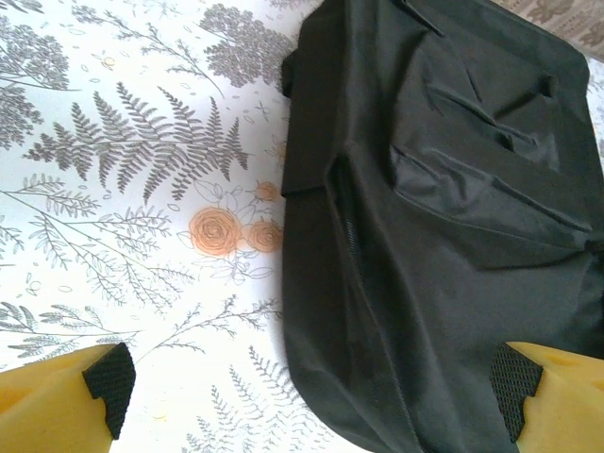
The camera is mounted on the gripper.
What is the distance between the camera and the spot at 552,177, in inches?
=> 11.6
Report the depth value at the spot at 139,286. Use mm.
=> 257
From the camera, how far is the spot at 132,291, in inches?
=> 10.0
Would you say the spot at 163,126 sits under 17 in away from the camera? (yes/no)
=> Yes.
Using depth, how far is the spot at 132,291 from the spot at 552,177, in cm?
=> 33.4
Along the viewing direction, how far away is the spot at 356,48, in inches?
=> 9.7
